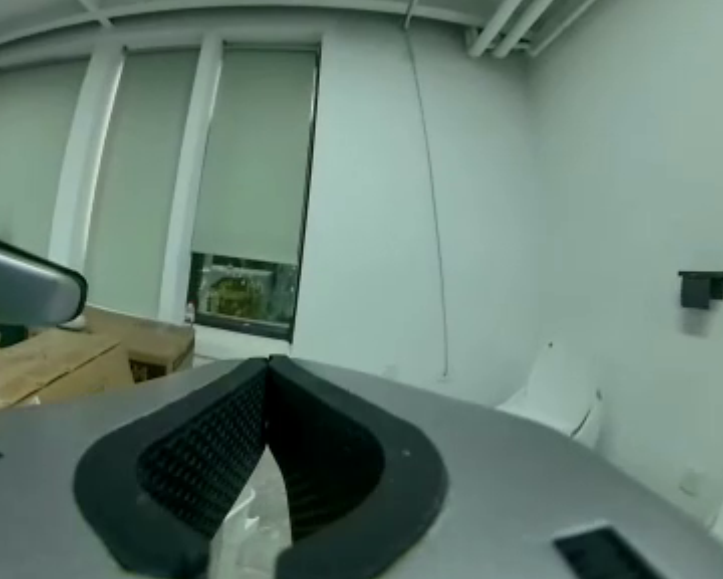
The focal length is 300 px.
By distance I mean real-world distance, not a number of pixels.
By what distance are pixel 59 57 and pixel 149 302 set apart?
2384 millimetres

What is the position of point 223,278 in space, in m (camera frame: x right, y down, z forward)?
(-0.898, -0.046, 1.881)

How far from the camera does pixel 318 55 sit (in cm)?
171.5

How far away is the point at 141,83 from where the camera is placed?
1476 millimetres

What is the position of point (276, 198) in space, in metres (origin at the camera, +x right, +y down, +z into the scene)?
(-0.525, -0.570, 1.797)

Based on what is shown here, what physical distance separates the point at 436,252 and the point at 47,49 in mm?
3539

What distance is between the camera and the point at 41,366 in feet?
1.653

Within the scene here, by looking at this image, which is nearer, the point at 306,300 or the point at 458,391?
the point at 306,300

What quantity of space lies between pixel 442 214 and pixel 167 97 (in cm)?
205.9

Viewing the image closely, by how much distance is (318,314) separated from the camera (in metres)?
1.811

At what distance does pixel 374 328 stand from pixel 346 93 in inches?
57.90

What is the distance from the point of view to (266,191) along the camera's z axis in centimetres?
178.1

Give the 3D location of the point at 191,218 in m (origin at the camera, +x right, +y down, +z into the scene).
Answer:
(-1.062, -0.422, 1.670)

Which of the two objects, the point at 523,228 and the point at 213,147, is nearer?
the point at 213,147

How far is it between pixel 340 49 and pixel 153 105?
1426 mm

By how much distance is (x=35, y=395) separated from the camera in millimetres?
421

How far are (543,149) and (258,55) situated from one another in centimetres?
212.4

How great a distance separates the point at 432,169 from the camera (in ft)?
5.958

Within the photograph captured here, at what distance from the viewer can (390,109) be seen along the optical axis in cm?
173.5

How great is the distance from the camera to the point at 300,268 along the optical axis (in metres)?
1.810
